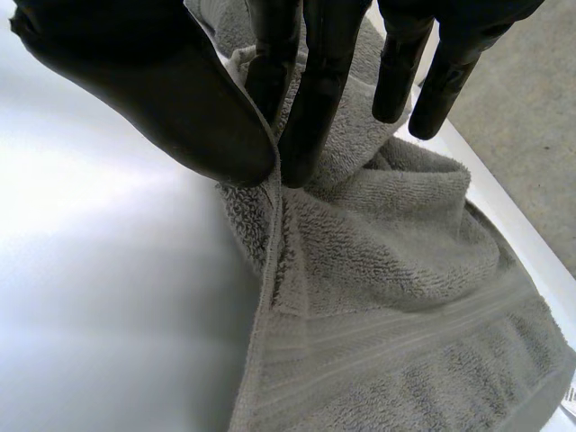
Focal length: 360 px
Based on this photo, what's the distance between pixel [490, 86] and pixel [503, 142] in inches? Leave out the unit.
6

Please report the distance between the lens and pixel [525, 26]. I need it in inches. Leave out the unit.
29

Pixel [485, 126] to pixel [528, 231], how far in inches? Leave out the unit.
11

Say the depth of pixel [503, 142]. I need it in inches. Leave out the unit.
28

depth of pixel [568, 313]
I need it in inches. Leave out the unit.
18

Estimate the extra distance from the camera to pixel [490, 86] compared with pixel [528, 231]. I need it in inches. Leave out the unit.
6

